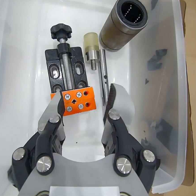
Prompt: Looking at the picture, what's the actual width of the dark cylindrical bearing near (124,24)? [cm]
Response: 4.8

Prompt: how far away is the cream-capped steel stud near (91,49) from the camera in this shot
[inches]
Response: 7.0

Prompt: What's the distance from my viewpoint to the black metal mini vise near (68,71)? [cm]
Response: 15.6

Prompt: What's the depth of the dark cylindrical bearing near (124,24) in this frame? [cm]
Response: 13.3

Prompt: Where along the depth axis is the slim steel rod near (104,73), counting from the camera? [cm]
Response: 19.1

